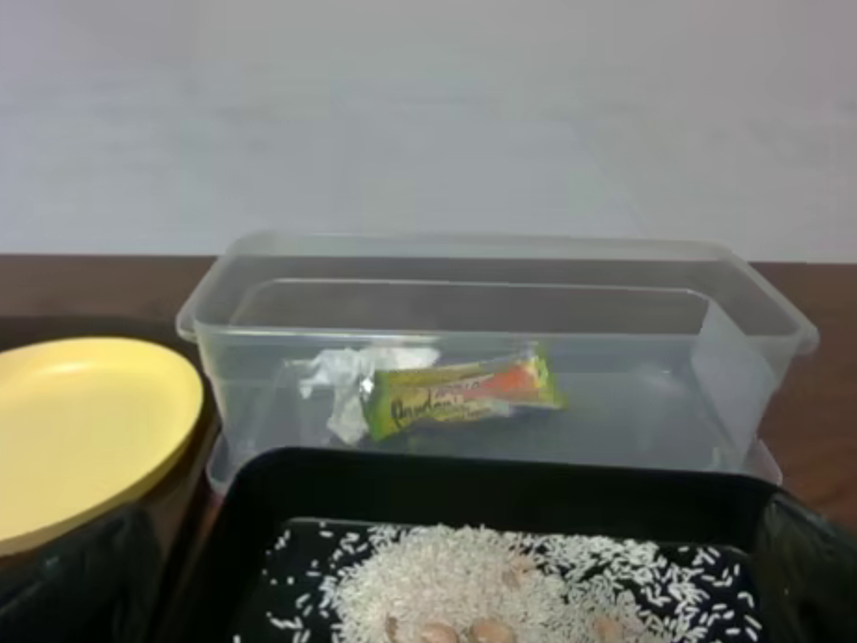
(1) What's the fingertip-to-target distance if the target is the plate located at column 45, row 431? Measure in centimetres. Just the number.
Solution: 36.7
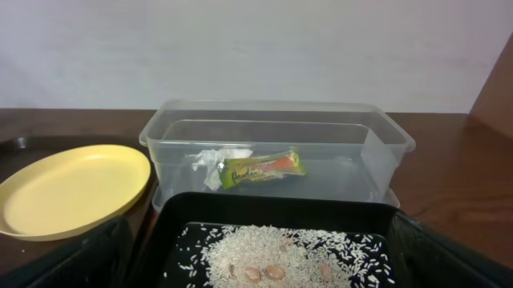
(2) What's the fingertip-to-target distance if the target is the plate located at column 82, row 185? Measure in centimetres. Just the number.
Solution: 36.7
